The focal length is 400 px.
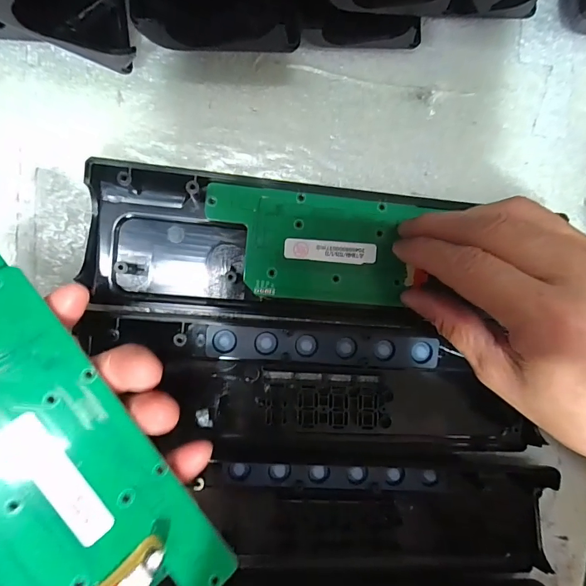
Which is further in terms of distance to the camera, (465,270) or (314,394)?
(314,394)

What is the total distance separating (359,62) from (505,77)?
0.283 ft

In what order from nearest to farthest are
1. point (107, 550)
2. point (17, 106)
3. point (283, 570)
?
1. point (107, 550)
2. point (17, 106)
3. point (283, 570)

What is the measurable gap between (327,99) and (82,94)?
12.6cm

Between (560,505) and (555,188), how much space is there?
7.70 inches

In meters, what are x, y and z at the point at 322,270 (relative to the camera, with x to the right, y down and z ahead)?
(0.016, -0.012, 0.209)

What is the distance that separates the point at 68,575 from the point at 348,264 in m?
0.171

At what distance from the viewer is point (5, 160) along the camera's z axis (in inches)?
7.72

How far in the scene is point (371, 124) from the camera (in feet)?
0.719

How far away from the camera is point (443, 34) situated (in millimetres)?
224

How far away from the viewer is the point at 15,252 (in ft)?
0.652

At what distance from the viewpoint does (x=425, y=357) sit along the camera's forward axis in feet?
0.739

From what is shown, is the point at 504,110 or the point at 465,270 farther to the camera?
the point at 504,110

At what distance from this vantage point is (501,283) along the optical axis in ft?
0.496

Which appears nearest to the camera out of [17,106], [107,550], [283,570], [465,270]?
[107,550]

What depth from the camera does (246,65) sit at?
211 millimetres

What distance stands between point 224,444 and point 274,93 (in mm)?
190

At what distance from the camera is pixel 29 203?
0.652ft

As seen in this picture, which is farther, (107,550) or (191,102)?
(191,102)

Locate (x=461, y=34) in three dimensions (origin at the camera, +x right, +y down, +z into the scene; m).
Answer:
(0.095, -0.146, 0.225)

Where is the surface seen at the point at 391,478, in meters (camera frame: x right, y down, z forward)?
(0.056, 0.106, 0.227)

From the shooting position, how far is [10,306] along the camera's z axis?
0.140m

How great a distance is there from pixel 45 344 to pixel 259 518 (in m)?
0.148
